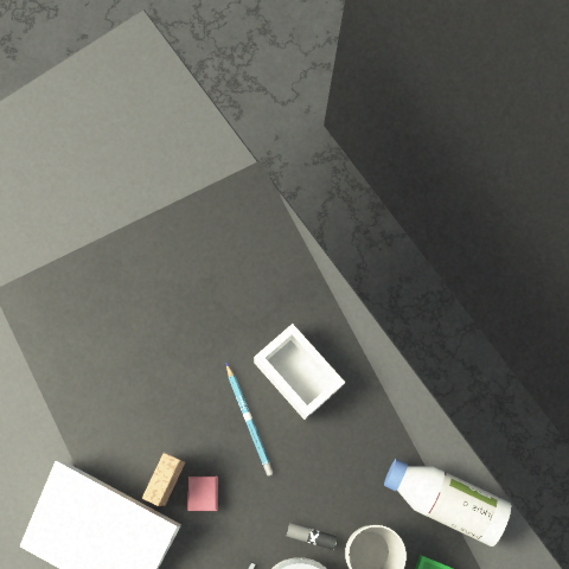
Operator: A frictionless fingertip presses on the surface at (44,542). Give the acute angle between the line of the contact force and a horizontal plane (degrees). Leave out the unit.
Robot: 58
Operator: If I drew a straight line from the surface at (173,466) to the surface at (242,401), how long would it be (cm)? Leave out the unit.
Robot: 11.4
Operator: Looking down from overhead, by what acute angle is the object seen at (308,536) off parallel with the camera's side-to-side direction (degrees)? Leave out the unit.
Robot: 16
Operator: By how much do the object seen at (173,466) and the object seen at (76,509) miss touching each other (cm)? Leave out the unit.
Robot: 0.8
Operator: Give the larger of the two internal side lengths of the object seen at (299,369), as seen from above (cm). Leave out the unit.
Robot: 6.5
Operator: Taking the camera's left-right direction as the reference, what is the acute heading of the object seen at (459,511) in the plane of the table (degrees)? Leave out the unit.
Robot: 25
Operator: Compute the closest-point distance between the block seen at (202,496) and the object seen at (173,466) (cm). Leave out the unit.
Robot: 1.0
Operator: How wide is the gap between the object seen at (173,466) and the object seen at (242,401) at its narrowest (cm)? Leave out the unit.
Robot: 7.4
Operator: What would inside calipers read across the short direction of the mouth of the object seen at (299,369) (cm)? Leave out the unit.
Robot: 3.7
